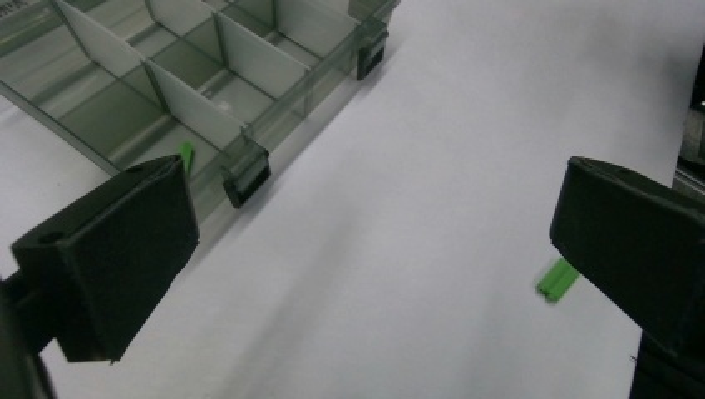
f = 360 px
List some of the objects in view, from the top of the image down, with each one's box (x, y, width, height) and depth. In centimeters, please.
- clear plastic compartment box: [0, 0, 399, 219], 17.2 cm
- small green plastic piece: [180, 141, 13, 34], 19.7 cm
- small green plastic piece: [537, 259, 43, 44], 19.6 cm

